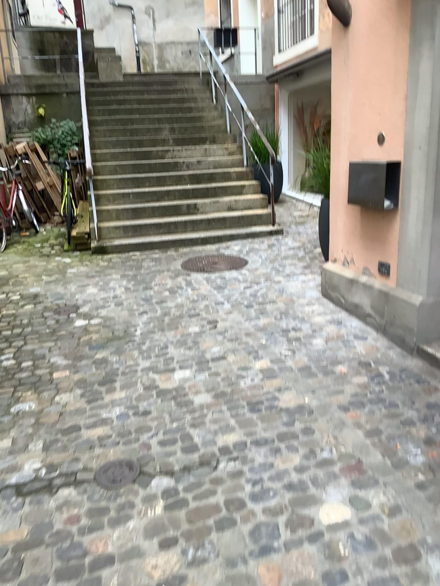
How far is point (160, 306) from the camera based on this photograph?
4.00m

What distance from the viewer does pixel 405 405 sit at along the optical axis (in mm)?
2518

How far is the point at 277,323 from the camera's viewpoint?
140 inches

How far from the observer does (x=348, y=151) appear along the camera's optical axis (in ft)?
11.1

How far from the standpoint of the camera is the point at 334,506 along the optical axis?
1901 mm

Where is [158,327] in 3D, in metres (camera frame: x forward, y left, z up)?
(3.60, 0.45, -0.30)

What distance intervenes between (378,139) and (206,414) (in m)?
1.99

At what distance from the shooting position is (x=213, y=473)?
6.89 ft

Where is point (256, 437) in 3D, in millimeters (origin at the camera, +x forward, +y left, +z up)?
(2318, -179, -717)

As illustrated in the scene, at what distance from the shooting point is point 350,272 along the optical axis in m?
3.56

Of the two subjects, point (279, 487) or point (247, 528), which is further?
point (279, 487)

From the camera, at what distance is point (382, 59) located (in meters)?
2.96

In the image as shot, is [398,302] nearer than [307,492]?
No

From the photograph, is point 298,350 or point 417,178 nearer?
point 417,178

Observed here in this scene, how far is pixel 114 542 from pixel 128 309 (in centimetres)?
236

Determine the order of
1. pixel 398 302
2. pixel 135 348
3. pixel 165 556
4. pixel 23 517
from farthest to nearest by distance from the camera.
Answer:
pixel 135 348
pixel 398 302
pixel 23 517
pixel 165 556

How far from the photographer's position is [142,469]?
2.15 metres

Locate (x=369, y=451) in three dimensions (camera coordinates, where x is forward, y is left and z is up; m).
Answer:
(2.19, -0.67, -0.74)

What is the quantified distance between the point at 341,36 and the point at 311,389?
240cm

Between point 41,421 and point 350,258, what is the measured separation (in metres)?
2.35

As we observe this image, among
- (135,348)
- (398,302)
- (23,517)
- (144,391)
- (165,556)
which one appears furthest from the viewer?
(135,348)

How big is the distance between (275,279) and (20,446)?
276 cm

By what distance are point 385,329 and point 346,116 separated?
4.88 ft
